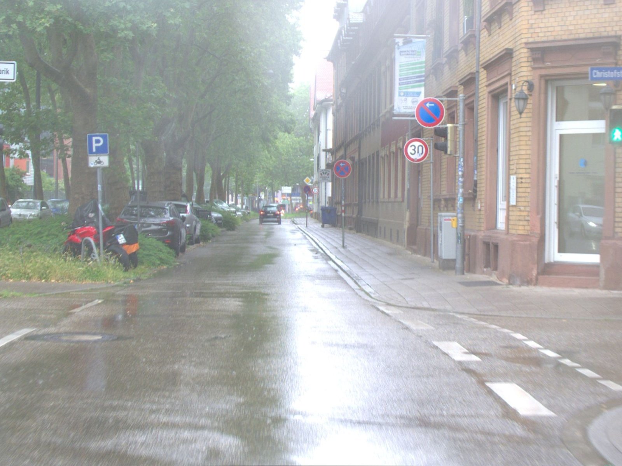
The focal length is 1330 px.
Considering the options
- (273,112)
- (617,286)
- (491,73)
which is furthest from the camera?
(273,112)

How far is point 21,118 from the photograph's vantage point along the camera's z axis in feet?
108

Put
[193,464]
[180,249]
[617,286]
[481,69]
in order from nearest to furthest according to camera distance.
[193,464], [617,286], [481,69], [180,249]

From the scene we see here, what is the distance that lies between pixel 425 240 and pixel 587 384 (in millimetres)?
27975

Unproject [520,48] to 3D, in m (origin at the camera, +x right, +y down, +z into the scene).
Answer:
(3.66, -3.20, 23.28)

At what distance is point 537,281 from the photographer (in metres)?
21.9

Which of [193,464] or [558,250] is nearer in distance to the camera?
[193,464]

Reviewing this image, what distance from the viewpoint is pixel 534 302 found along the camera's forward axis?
2014 centimetres

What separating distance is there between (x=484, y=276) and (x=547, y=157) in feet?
12.4

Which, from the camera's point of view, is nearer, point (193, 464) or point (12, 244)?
point (193, 464)

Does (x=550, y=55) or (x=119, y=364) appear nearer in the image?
(x=550, y=55)

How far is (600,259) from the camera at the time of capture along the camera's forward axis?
21.6 m

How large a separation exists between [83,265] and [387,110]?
99.9 feet

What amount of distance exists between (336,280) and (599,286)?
6321 mm

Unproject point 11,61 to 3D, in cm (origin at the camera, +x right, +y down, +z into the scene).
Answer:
(-536, -307, 2383)

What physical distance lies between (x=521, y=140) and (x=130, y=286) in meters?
8.05

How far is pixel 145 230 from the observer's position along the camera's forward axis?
2931cm

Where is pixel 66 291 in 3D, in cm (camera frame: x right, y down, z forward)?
(-430, 101, 2341)

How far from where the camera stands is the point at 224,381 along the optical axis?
35.0ft

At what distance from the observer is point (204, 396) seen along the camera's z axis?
10.0 metres

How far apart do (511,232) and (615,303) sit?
15.3 ft

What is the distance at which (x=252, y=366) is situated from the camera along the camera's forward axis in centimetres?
1152

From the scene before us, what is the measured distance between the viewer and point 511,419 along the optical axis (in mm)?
9242
